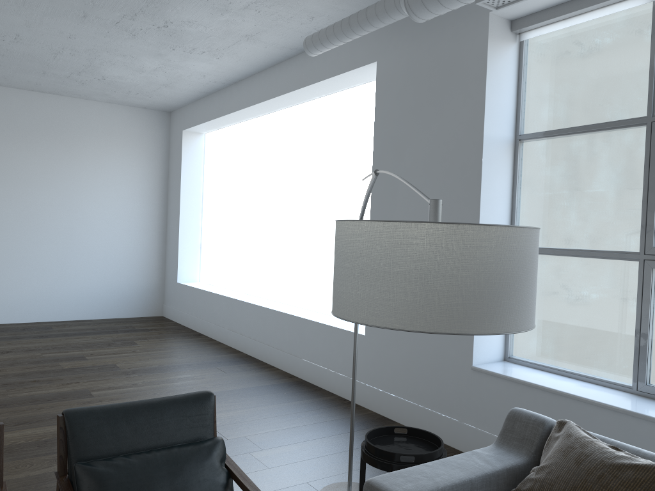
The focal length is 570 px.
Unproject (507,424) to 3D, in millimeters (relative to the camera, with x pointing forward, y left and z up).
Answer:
(2525, -801, -796)

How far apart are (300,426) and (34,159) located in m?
5.94

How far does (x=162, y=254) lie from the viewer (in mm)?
8980

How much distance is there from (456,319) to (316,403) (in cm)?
393

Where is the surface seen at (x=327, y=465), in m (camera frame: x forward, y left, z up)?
(3.50, 0.00, -1.36)

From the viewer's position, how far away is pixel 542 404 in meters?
3.34

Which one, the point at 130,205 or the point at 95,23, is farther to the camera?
the point at 130,205

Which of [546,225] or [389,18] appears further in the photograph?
[546,225]

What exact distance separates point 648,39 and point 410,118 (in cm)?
1401

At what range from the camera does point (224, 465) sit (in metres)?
2.40

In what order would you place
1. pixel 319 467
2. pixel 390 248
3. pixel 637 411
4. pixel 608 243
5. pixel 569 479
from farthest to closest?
pixel 608 243 > pixel 319 467 > pixel 637 411 > pixel 569 479 > pixel 390 248

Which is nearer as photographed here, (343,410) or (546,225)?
(343,410)

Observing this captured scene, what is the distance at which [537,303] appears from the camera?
14314 mm

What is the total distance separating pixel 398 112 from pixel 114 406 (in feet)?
10.1

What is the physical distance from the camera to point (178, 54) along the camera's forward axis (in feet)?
19.3

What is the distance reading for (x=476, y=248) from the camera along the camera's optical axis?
40.3 inches

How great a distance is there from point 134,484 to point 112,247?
22.8 ft

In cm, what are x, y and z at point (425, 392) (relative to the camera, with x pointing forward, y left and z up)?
(414, -72, -107)

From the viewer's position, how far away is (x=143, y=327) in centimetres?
794

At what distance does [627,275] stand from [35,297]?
13.7m

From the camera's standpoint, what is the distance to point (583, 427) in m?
3.12

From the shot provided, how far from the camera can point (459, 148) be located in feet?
12.9

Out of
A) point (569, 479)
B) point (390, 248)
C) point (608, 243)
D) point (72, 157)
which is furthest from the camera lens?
point (608, 243)
